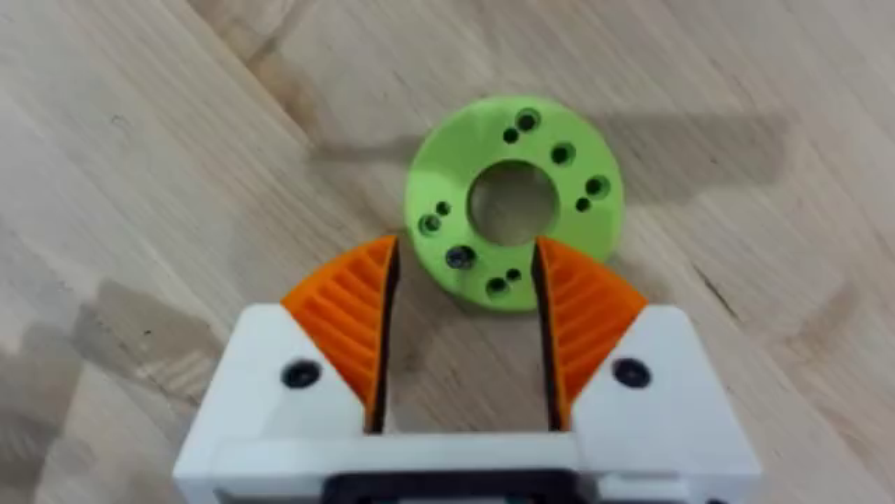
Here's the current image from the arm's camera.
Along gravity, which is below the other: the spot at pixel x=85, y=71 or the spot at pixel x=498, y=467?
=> The spot at pixel x=85, y=71 is lower.
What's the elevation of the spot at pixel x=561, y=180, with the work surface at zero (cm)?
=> It's 2.0 centimeters up.
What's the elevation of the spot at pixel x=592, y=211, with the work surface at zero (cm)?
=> It's 2.0 centimeters up.
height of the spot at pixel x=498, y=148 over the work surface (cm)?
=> Its height is 1.9 centimeters.
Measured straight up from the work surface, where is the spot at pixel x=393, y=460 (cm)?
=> It's 14.8 centimeters up.
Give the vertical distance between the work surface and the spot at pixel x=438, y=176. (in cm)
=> Its height is 1.8 centimeters.
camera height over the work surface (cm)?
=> It's 22.6 centimeters up.
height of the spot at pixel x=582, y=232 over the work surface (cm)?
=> Its height is 1.9 centimeters.
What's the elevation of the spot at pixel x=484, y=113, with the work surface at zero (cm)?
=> It's 1.8 centimeters up.
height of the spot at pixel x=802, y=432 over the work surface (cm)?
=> Its height is 0.0 centimeters.
